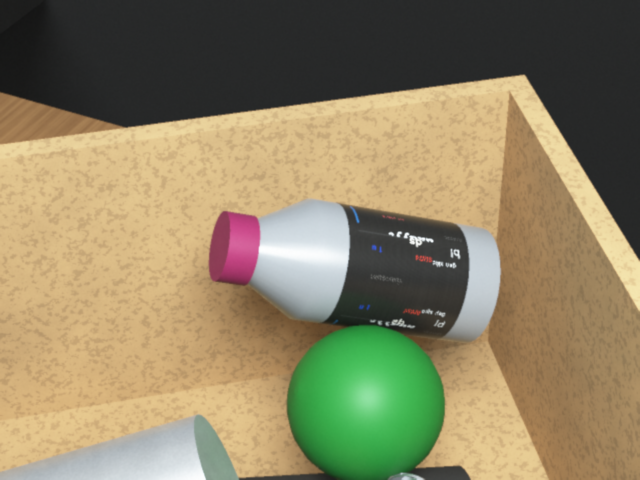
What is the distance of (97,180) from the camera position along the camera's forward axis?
1.942ft

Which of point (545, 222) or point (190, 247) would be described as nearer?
point (545, 222)

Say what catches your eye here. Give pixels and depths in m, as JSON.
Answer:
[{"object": "bottle", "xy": [362, 268], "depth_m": 0.525}]

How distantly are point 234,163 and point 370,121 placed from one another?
6.7cm

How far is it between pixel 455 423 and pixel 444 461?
0.088 feet

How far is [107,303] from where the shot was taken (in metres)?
0.640

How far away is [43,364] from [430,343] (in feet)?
0.690

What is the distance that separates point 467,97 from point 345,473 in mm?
195

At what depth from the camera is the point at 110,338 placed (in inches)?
25.80

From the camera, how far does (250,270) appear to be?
523 millimetres

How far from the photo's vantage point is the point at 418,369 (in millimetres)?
516

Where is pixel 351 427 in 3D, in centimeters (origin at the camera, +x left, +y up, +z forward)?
(-1.2, -7.4, 50.3)

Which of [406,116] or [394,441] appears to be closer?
[394,441]

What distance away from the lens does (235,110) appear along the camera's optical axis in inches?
84.38

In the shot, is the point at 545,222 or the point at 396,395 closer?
the point at 396,395

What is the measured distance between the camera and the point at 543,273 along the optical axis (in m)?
0.597

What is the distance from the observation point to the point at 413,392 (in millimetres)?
509

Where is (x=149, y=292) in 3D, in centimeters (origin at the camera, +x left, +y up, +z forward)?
(8.6, -2.6, 64.1)
